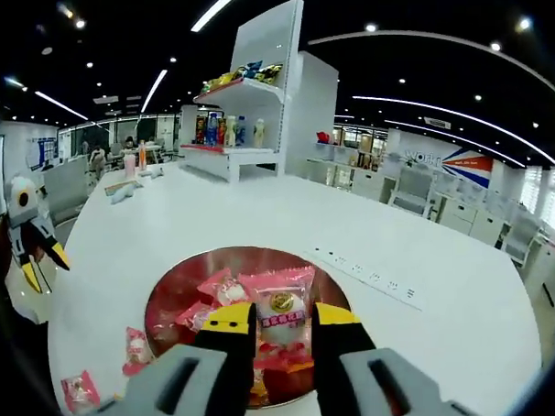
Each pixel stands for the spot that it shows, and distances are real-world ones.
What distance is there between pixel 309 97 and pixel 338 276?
297.6 centimetres

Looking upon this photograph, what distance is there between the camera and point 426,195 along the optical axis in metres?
1.593

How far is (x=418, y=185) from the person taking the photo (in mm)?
1639

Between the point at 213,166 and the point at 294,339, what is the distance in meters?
1.046

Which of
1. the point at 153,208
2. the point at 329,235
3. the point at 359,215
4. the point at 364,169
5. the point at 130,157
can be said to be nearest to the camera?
the point at 329,235

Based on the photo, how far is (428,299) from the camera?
25.8 cm

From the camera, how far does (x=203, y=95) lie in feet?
3.591

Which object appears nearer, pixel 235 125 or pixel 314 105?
pixel 235 125

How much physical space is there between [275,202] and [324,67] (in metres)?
3.272

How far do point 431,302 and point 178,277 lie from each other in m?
0.423

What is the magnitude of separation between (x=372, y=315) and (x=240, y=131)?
47.82 inches

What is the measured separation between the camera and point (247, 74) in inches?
33.35

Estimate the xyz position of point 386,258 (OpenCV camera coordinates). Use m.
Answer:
(0.260, 0.121, 0.397)

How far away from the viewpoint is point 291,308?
0.335 ft

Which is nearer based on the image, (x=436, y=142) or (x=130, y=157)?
(x=130, y=157)

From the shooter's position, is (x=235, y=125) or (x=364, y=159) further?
(x=364, y=159)

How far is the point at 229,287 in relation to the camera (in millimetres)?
205

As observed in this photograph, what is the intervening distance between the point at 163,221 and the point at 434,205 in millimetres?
2383

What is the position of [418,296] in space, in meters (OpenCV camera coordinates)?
(0.269, 0.170, 0.270)

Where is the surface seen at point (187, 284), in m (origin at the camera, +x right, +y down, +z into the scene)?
(-0.104, 0.087, 0.192)

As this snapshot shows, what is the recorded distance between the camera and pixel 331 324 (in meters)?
0.077

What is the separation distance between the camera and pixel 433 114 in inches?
149.38

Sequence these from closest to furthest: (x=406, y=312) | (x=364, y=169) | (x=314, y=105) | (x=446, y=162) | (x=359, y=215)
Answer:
(x=406, y=312), (x=359, y=215), (x=364, y=169), (x=314, y=105), (x=446, y=162)
